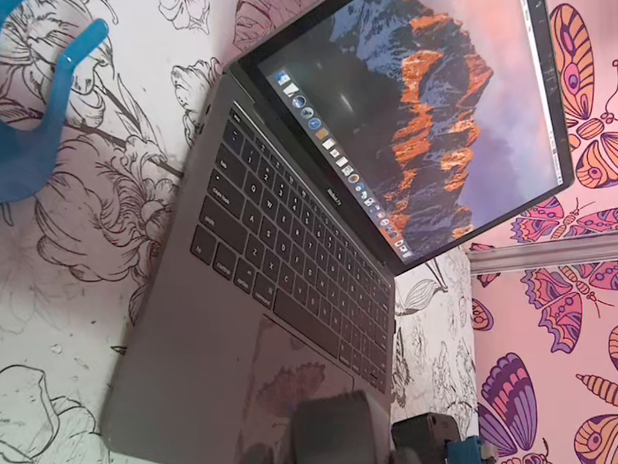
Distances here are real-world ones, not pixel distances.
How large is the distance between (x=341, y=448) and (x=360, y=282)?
36.0cm

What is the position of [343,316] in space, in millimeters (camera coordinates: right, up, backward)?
(29, -65, -398)

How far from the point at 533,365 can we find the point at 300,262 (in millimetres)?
654

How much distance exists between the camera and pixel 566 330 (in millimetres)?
822

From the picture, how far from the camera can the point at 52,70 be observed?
8.44 inches

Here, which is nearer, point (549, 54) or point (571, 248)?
point (549, 54)

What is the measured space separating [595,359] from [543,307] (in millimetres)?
115

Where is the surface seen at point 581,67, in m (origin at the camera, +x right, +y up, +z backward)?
(0.331, 0.188, -0.550)

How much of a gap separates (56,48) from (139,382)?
147 millimetres

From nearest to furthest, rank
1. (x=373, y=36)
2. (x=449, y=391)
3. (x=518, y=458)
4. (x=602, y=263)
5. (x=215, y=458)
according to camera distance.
(x=215, y=458)
(x=373, y=36)
(x=449, y=391)
(x=518, y=458)
(x=602, y=263)

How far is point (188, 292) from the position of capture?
10.06 inches

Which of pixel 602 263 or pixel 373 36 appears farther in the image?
pixel 602 263

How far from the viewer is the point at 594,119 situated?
2.008ft

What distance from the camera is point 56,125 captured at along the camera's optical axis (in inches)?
8.14

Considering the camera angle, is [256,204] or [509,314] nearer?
[256,204]

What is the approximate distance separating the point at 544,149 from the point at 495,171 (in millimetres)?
46

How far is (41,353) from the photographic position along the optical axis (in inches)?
7.74

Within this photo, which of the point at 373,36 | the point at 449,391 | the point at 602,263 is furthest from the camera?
the point at 602,263

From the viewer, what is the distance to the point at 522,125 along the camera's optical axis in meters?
0.389

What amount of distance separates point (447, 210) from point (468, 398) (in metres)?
0.404

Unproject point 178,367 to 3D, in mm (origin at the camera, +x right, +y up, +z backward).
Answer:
(-64, -62, -244)

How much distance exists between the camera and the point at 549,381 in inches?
31.60

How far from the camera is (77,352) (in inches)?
8.24
